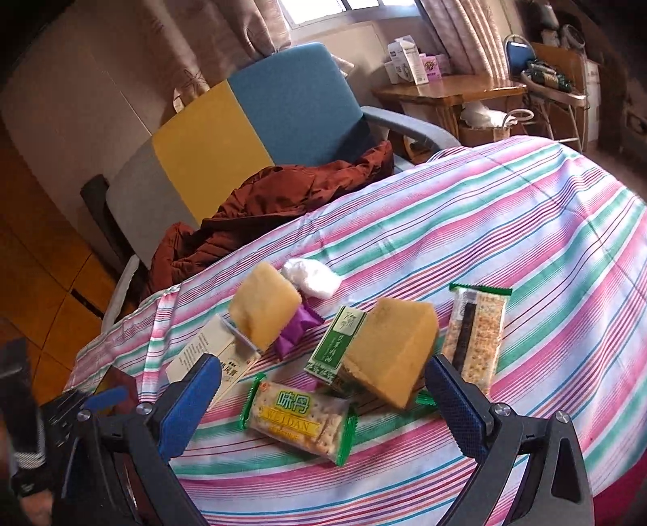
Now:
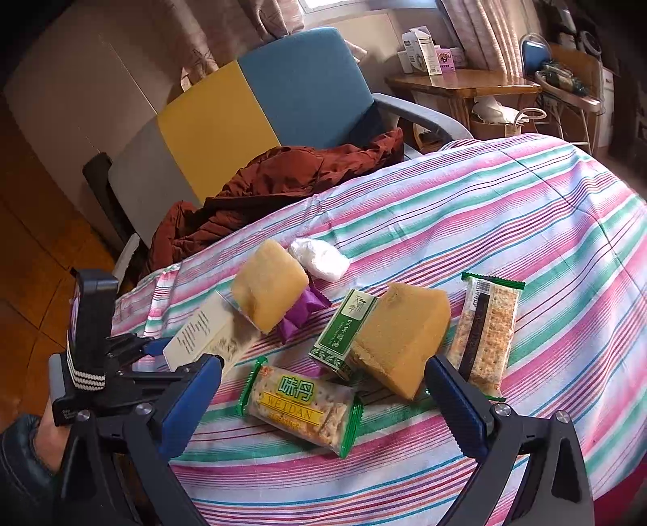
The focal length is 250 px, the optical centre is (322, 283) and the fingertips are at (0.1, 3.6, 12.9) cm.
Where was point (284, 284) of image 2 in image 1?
[277, 304]
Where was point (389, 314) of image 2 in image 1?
[378, 328]
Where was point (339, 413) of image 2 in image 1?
[334, 424]
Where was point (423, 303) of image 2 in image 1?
[411, 315]
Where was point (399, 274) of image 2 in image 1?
[389, 289]
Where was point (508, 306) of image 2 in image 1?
[495, 313]
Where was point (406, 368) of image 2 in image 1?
[395, 379]
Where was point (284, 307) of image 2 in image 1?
[279, 326]
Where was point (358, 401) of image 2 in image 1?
[353, 412]
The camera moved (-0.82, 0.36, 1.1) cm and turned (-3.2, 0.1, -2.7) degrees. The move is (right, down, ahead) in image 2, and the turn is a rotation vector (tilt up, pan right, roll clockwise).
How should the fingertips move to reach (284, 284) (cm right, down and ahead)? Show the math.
Match in image 1: (277, 304)
Lens distortion: small
With the camera's turn undone = (277, 304) rotated by (3.2, -0.1, 2.7) degrees = (276, 288)
Parallax in x = 276 − 284 = -8 px, too small to triangulate
Estimated depth ≈ 20.6 cm
Right of the camera = (x − centre x) × depth ÷ focal length = (284 − 322) × 20.6 ÷ 250 = -3.1 cm
Down from the camera = (y − centre y) × depth ÷ focal length = (284 − 283) × 20.6 ÷ 250 = 0.1 cm
From the fingertips = (right, down, depth) − fingertips = (-3.1, 0.1, 20.6) − (0.1, 3.6, 12.9) = (-3.2, -3.5, 7.7) cm
If I closed now, would that point be between the fingertips? no
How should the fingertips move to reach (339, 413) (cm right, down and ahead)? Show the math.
Match in image 1: (334, 424)
Lens distortion: large, but it mostly cancels out here
With the camera's turn undone = (334, 424) rotated by (3.2, -0.1, 2.7) degrees = (327, 407)
Parallax in x = 327 − 339 = -12 px
Pixels from centre = 327 − 322 = 5 px
Depth = (focal length × move right − pixels from centre × move ahead) ÷ parallax = (250 × (-0.82) − 5 × 1.1) ÷ (-12) = (-205 − 5.5) ÷ (-12) = -210.5 ÷ (-12) = 17.5 cm
Right of the camera ≈ 1.3 cm
Down from the camera ≈ 10.1 cm
From the fingertips = (right, down, depth) − fingertips = (1.3, 10.1, 17.5) − (0.1, 3.6, 12.9) = (1.2, 6.5, 4.6) cm
If I closed now, would that point be between the fingertips? no
